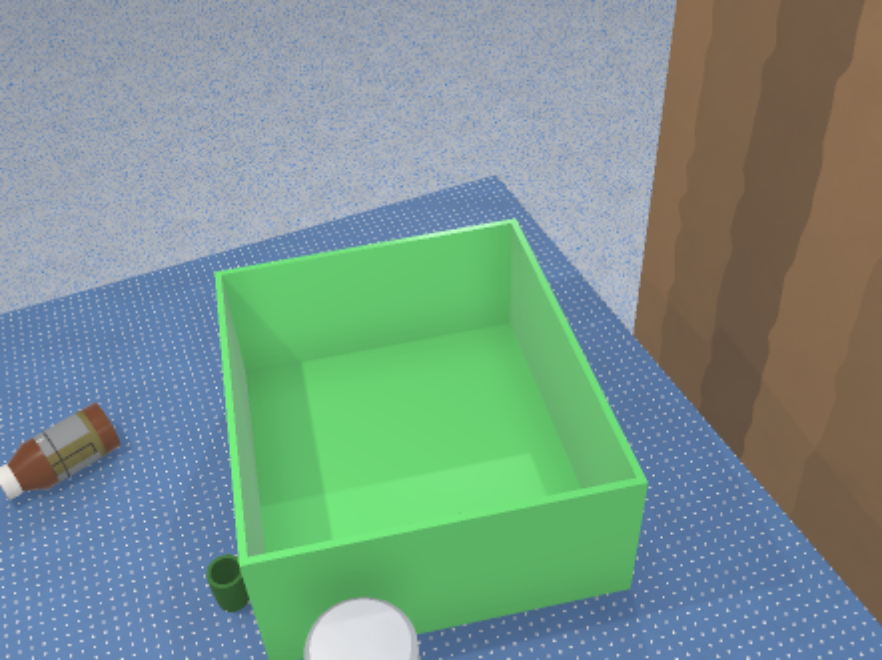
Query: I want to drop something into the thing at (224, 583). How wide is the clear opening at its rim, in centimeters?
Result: 2.4 centimetres.
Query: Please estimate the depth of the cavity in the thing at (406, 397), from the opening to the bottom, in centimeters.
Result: 12.8 centimetres.
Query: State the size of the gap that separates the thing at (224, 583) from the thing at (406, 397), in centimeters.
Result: 0.9 centimetres.
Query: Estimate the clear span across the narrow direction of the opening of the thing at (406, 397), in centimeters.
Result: 27.4 centimetres.
